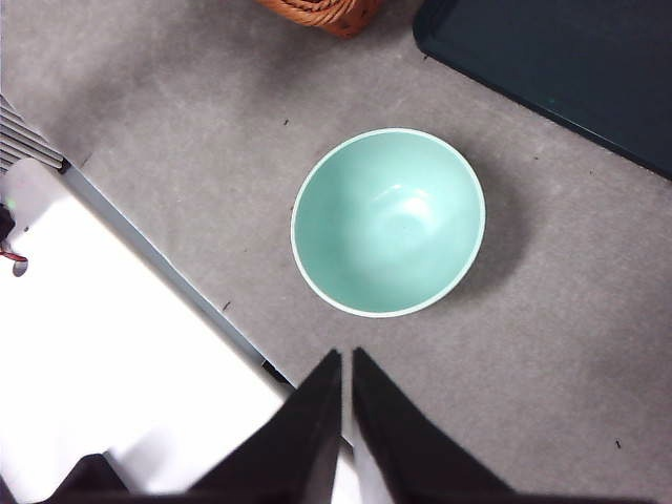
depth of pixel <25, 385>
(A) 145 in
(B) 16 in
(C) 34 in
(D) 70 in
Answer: B
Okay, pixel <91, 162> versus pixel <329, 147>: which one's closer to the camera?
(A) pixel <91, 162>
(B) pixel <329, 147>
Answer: B
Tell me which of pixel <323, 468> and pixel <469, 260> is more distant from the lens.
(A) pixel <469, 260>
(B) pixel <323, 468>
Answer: A
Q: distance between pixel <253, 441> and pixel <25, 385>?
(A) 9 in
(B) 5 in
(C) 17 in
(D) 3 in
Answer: C
